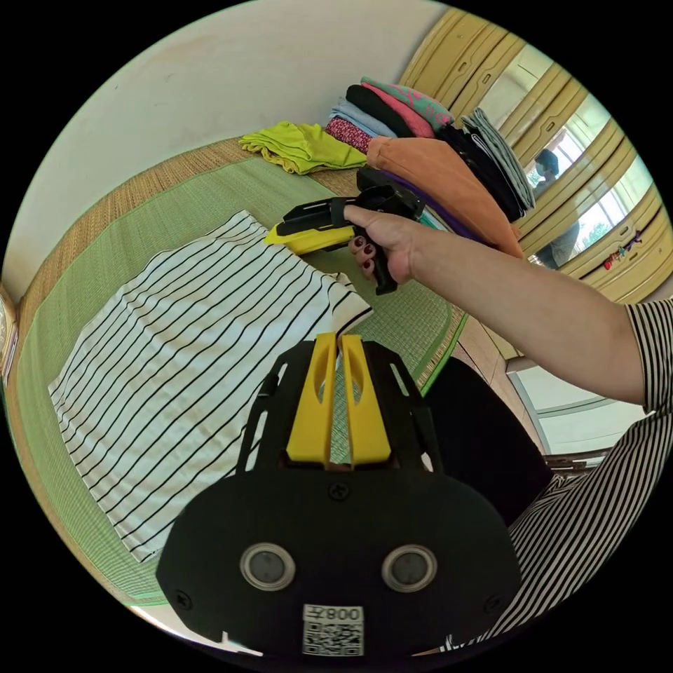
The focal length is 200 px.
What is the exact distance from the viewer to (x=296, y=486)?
4.9cm

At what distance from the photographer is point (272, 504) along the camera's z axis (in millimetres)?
43

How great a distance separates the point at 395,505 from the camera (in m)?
0.044

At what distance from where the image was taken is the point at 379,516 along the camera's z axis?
41mm

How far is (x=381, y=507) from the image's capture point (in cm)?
4.4

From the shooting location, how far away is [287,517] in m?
0.041

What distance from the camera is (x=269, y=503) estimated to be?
0.143 feet

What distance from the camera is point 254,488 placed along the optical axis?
4.7 cm

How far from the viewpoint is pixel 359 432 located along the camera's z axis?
0.233 feet
